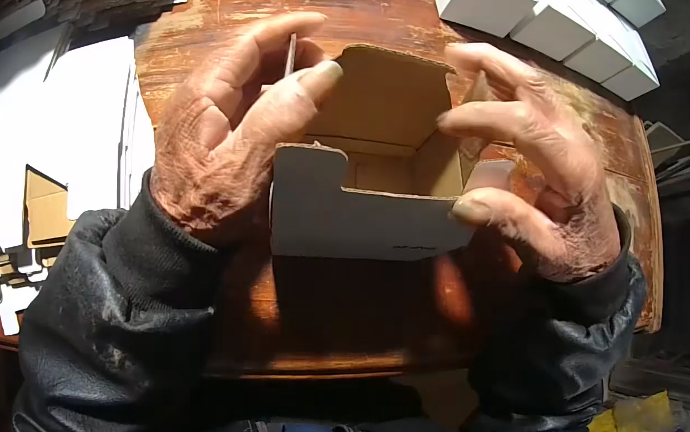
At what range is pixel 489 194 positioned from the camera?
0.141m

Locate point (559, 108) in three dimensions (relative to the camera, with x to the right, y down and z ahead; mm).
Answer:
(114, -60, 148)

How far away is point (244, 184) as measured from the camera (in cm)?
12.7

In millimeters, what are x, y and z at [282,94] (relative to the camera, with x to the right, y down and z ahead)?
(-23, -47, 125)

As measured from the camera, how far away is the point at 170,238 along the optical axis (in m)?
0.133

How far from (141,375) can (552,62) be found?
55.6 centimetres

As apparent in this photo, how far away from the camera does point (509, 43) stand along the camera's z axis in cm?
36.4

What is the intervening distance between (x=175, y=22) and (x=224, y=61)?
0.237 meters

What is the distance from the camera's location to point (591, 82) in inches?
15.58

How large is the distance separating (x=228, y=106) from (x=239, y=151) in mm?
27

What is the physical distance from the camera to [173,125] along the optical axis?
0.126 metres

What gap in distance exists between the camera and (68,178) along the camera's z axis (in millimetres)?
192

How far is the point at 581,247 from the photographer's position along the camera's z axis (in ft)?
0.473

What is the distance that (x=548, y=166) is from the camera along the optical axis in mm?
136

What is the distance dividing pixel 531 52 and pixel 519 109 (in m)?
0.336

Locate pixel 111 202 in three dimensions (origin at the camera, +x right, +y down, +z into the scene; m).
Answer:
(-0.156, -0.014, 0.192)
